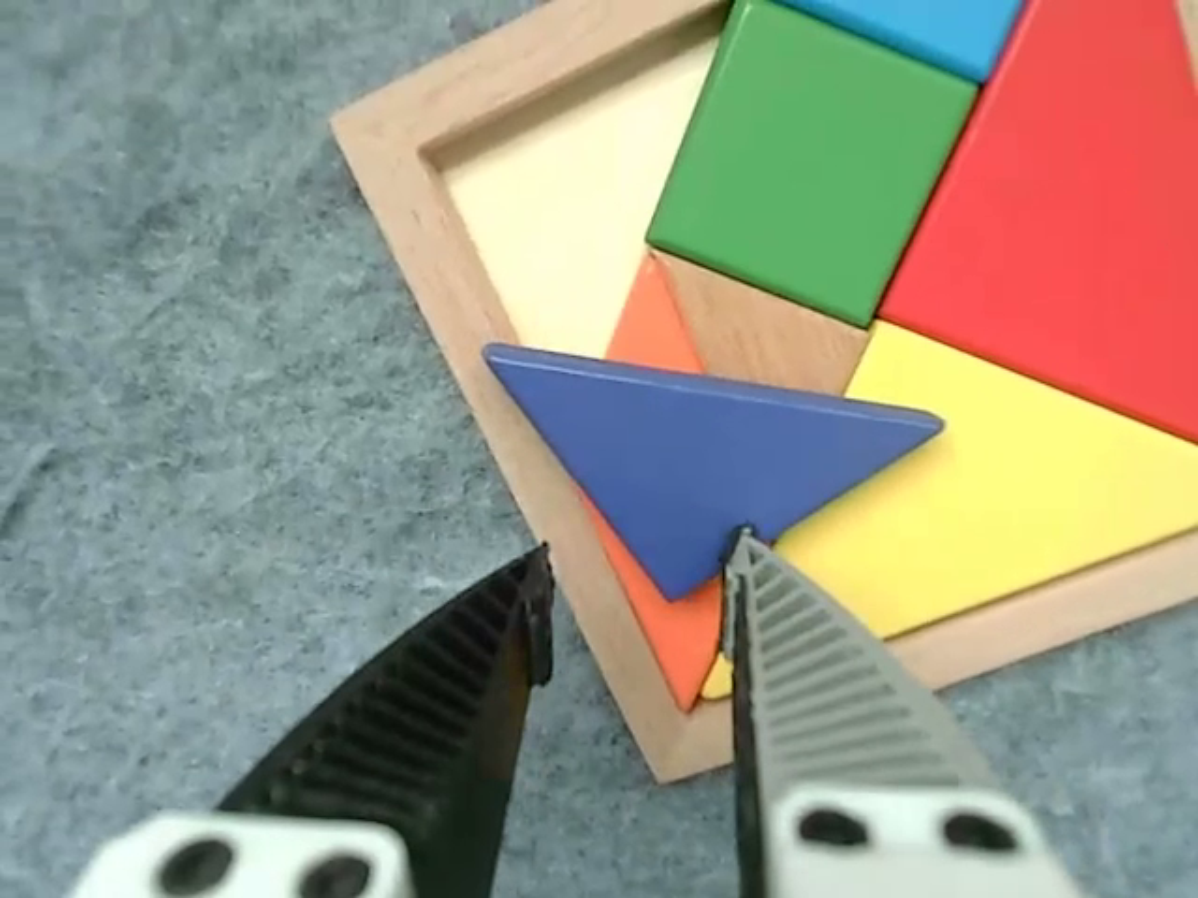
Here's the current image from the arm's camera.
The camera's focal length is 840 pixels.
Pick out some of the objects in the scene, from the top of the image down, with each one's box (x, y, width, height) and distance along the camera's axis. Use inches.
green square block: [648, 0, 327, 326]; 4.6 in
wooden puzzle tray: [333, 0, 865, 782]; 5.0 in
red triangle block: [880, 0, 318, 442]; 4.7 in
orange triangle block: [584, 254, 139, 457]; 5.5 in
yellow triangle block: [777, 322, 421, 316]; 5.1 in
blue triangle block: [483, 344, 460, 257]; 4.9 in
yellow triangle block: [700, 653, 32, 47]; 5.6 in

